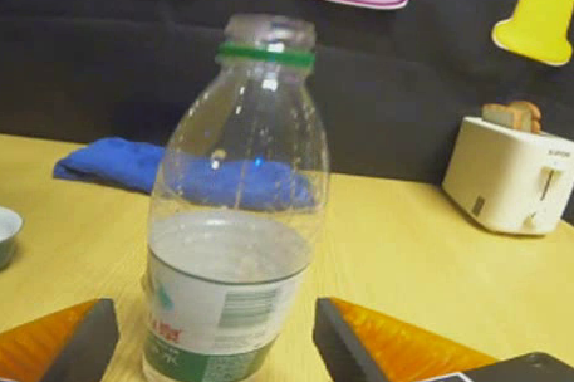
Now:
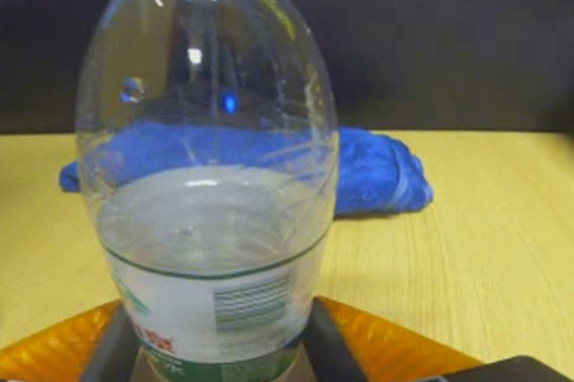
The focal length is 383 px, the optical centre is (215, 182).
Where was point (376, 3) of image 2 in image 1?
hidden
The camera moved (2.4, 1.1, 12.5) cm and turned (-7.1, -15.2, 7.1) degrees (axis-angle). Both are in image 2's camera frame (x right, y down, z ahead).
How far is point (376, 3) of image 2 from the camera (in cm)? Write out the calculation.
Match in image 1: hidden, so can't triangulate
Depth by eye: about 37.1 cm
